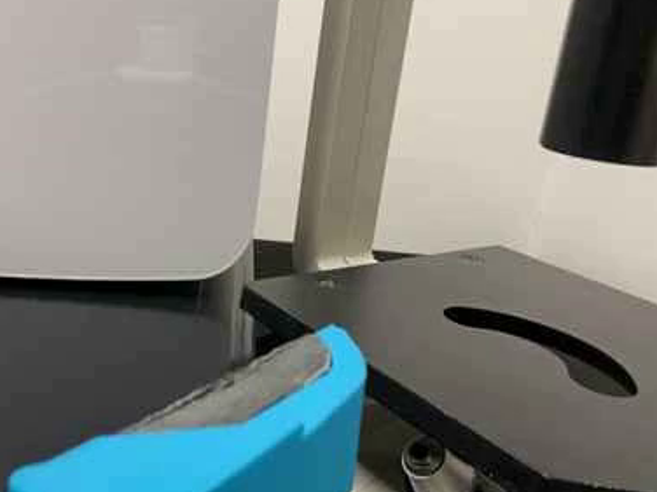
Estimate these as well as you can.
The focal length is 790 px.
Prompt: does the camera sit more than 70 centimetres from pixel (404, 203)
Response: Yes.

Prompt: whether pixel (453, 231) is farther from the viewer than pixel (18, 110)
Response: Yes.

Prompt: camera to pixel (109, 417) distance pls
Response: 28.9 centimetres.

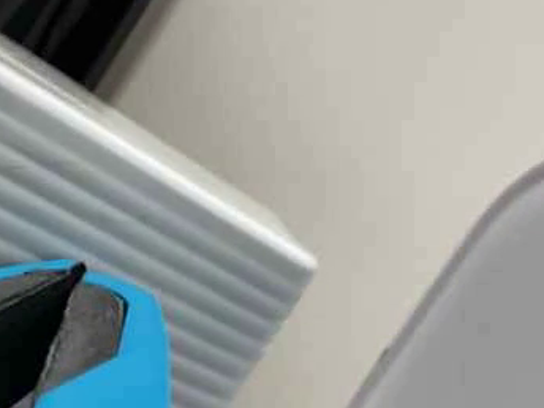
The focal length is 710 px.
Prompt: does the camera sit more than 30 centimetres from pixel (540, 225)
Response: No.

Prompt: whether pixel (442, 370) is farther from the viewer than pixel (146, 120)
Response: No.

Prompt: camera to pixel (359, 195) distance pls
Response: 76.3 centimetres.

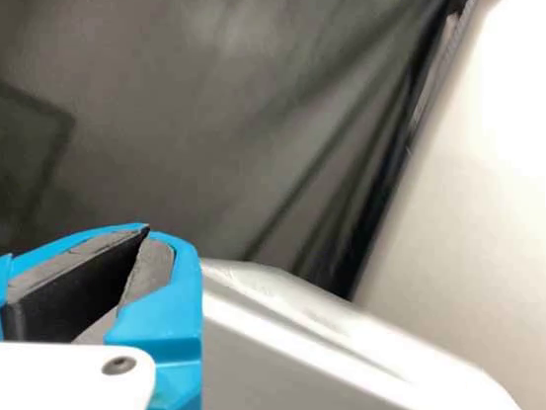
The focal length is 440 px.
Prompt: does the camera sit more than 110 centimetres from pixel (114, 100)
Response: No.

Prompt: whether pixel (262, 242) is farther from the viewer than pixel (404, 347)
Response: Yes.

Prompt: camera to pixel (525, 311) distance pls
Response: 78.4 centimetres.

